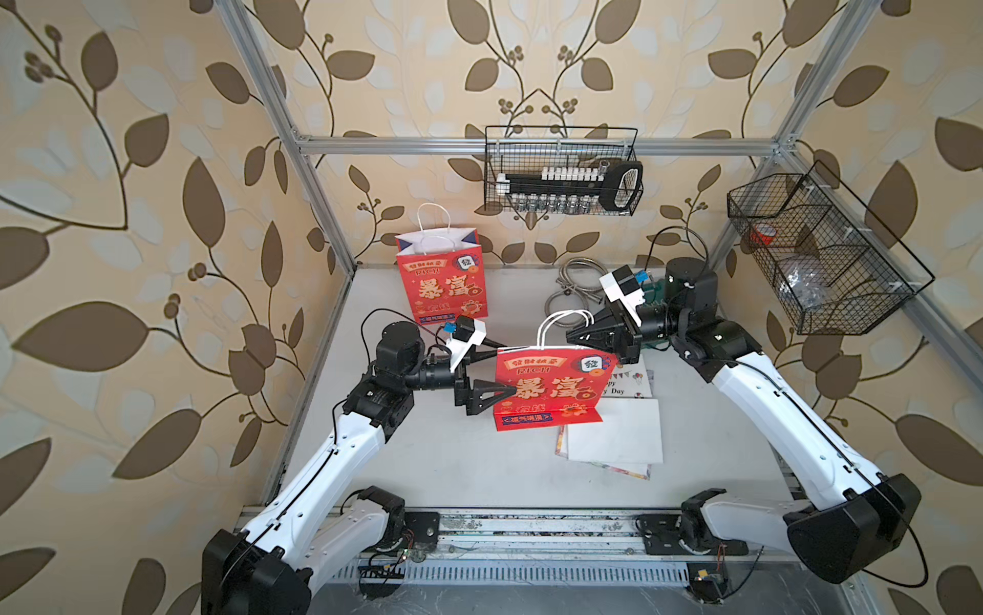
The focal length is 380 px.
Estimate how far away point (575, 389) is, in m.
0.715
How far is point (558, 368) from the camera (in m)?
0.657
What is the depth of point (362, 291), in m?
1.219
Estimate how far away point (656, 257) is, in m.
1.241
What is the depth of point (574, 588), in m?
0.702
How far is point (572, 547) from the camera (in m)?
0.747
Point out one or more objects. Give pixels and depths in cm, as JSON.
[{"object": "floral painted paper bag", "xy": [642, 470], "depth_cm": 83.2}, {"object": "clear plastic bag", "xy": [804, 286], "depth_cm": 71.3}, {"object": "black socket set holder", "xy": [618, 186], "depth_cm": 85.2}, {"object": "aluminium base rail", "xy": [483, 548], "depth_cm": 74.0}]
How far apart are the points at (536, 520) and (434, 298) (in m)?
0.579
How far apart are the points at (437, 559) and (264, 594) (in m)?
0.423
